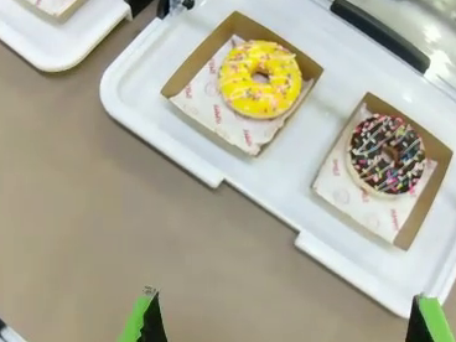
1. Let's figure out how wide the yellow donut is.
94 mm
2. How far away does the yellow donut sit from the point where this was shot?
483 mm
